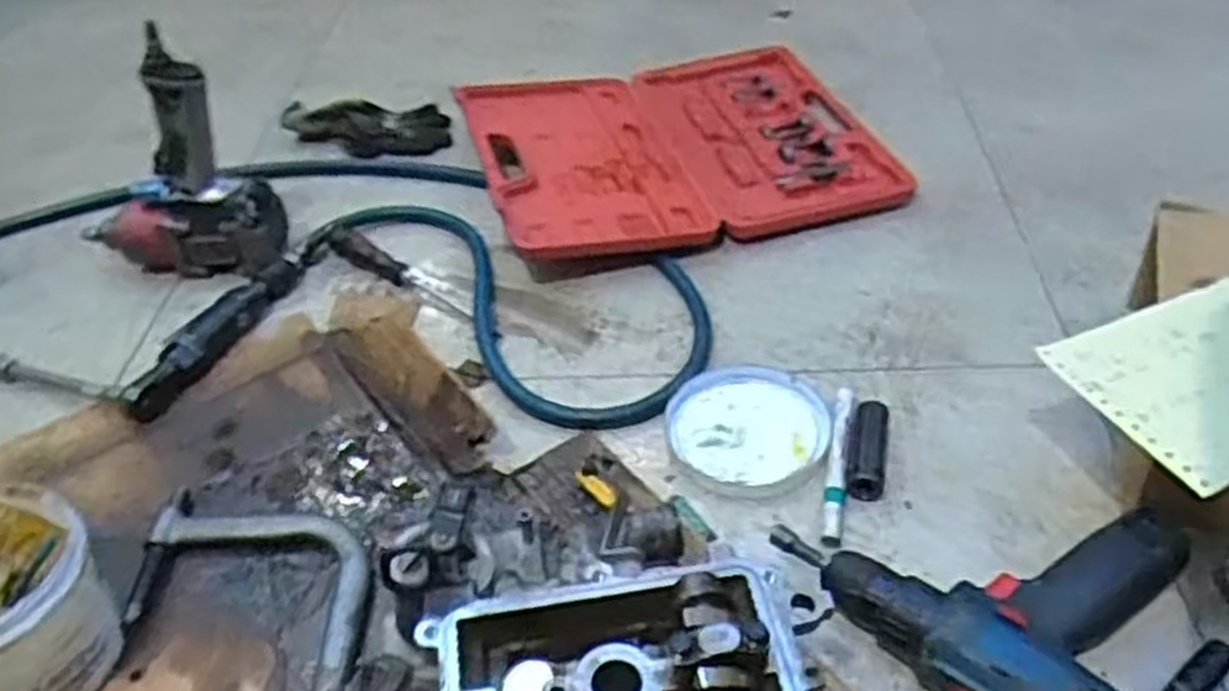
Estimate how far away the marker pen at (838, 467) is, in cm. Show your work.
Edge pixels: (844, 387), (830, 547)
True size parallel to the image plane ≈ 11.6 cm
Apparent size = sqrt((844 - 830)^2 + (547 - 387)^2) = 161 px
Focal length ≈ 990 px
Distance from the camera = focal length * true size / apparent size = 990 * 11.6 / 161 = 71.3 cm
